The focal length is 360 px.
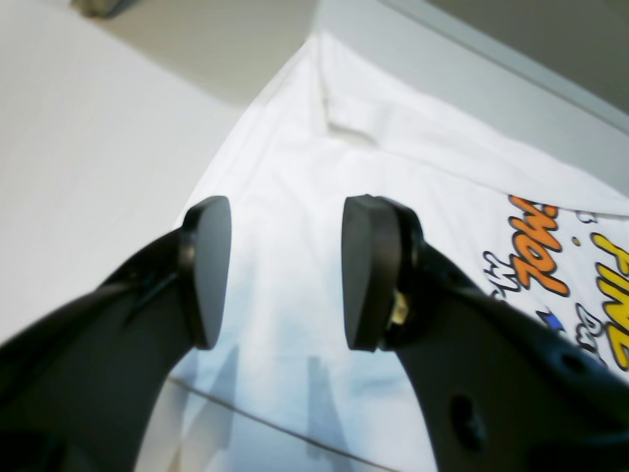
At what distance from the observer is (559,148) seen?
0.40m

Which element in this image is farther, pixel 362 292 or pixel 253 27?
pixel 253 27

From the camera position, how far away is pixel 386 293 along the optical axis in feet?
0.28

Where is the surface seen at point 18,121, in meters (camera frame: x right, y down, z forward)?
(-0.164, -0.063, 0.190)

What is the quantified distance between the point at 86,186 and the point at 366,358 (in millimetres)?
181

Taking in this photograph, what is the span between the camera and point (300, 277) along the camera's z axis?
0.682 ft

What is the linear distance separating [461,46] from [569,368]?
453 millimetres

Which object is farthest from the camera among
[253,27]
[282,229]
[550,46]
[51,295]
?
[550,46]

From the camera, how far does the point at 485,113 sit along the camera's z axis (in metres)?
0.37

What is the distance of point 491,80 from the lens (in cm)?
40.9

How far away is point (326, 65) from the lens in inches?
12.15

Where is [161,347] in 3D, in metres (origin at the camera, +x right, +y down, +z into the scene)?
(-0.036, 0.026, 0.082)

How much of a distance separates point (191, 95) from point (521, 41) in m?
0.43

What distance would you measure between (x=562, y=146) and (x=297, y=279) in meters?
0.37

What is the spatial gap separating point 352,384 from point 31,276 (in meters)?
0.17

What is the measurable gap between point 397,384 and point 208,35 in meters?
0.28

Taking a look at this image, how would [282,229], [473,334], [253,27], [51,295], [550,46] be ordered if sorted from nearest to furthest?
1. [473,334]
2. [51,295]
3. [282,229]
4. [253,27]
5. [550,46]

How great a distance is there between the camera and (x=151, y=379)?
0.08m

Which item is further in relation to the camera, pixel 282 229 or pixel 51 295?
pixel 282 229

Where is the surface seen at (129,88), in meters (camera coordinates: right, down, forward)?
(-0.121, -0.097, 0.228)

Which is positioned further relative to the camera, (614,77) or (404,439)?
(614,77)

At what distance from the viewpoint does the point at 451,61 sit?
39.5cm

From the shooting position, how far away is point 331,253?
8.68 inches
